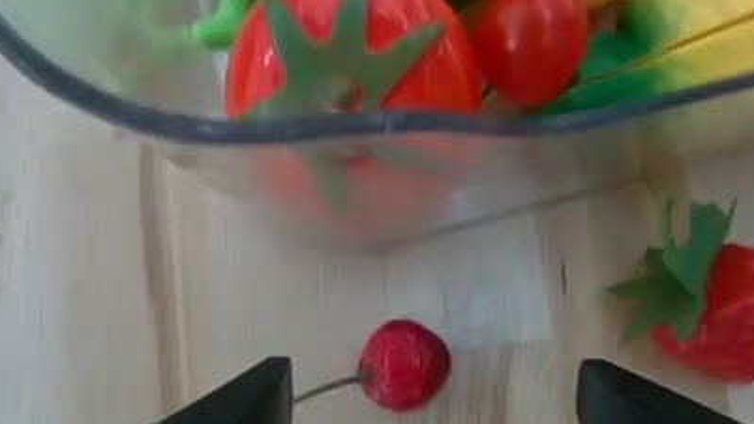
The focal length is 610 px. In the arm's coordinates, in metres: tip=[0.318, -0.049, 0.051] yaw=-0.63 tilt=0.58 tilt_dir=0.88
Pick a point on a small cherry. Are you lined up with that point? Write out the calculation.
Small cherry: at (406, 364)
Spot straight below the gripper: (416, 395)
Offset right in the picture ≈ -0.003 m
Offset up in the picture ≈ 0.007 m
Picture right, in the arm's axes = (cos(yaw), sin(yaw)) = (cos(-0.63), sin(-0.63)) = (0.808, -0.589)
Picture up, in the arm's axes = (-sin(yaw), cos(yaw)) = (0.589, 0.808)
Move = offset right · picture right + offset up · picture up = -0.003 · (0.808, -0.589) + 0.007 · (0.589, 0.808) = (0.002, 0.007) m
Target = tip + move = (0.318, -0.049) + (0.002, 0.007) = (0.320, -0.042) m
Distance to move = √(0.002² + 0.007²) = 0.007 m
Lined up (within 0.02 m)? 0.007 < 0.02, so yes
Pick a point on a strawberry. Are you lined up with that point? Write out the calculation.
Strawberry: at (723, 310)
Spot straight below the gripper: (416, 395)
Offset right in the picture ≈ 0.067 m
Offset up in the picture ≈ 0.017 m
Picture right, in the arm's axes = (cos(yaw), sin(yaw)) = (cos(-0.63), sin(-0.63)) = (0.808, -0.589)
Picture up, in the arm's axes = (-sin(yaw), cos(yaw)) = (0.589, 0.808)
Move = offset right · picture right + offset up · picture up = 0.067 · (0.808, -0.589) + 0.017 · (0.589, 0.808) = (0.064, -0.026) m
Target = tip + move = (0.318, -0.049) + (0.064, -0.026) = (0.382, -0.075) m
Distance to move = √(0.064² + (-0.026)²) = 0.069 m
Lined up (within 0.02 m)? 0.069 ≥ 0.02, so no
